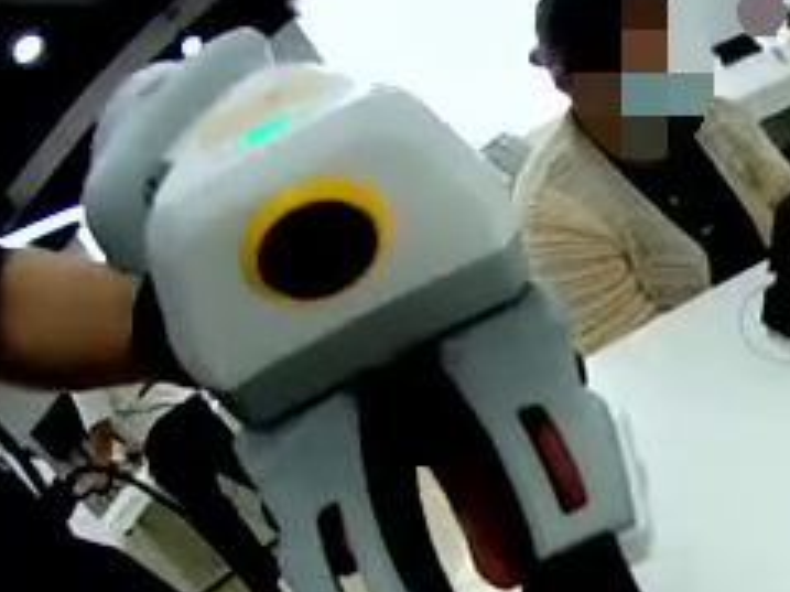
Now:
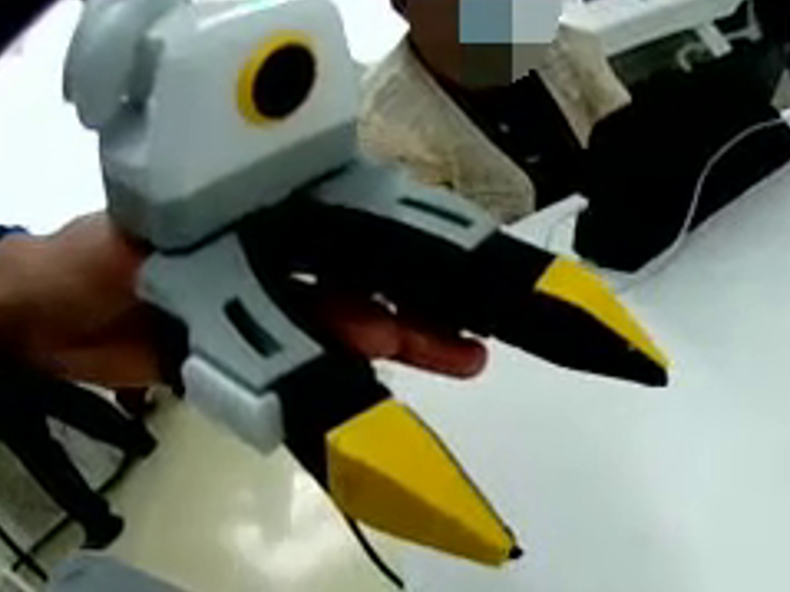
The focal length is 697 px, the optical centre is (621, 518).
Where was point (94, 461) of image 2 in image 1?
[260, 518]
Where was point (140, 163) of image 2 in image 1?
moved
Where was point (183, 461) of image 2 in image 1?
hidden
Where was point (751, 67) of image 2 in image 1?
out of view
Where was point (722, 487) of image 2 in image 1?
out of view
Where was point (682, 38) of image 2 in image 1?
out of view
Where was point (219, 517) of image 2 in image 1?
hidden
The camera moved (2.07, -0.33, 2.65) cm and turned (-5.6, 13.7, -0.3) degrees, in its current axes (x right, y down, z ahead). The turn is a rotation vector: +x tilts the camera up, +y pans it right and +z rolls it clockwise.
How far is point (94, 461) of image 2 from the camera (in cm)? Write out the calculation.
Match in image 1: (260, 518)
Lens distortion: too large to triangulate
Depth by eye ≈ 256.9 cm
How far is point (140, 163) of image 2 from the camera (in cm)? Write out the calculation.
Match in image 1: it moved, so can't triangulate
Depth by eye ≈ 12.9 cm
